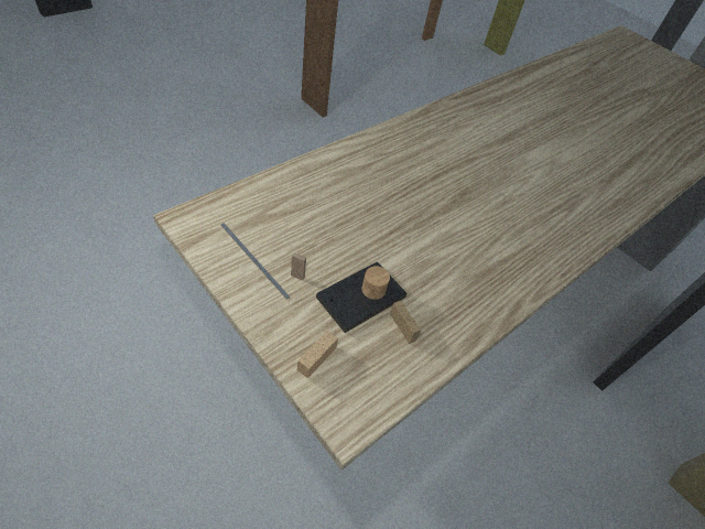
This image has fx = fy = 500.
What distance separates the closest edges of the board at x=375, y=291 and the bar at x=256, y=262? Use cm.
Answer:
5.1 cm
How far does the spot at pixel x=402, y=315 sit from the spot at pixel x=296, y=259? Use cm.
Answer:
22.9 cm
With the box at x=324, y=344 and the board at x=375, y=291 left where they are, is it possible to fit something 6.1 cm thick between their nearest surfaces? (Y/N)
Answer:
N
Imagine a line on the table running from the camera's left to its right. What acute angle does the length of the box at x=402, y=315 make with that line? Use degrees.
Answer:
62 deg
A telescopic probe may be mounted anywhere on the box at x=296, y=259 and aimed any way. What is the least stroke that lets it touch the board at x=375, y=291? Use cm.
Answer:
4.8 cm
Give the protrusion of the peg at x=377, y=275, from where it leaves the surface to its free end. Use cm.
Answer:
4.5 cm
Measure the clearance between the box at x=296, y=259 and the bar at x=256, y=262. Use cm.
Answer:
3.3 cm
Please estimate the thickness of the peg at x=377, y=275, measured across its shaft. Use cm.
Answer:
4.8 cm
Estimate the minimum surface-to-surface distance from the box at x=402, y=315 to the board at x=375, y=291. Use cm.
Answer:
1.4 cm
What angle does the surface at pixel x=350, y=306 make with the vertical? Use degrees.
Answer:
90 deg
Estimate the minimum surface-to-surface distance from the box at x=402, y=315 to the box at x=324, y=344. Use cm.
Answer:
13.0 cm
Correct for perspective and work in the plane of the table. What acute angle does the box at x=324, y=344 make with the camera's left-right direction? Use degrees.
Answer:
53 deg
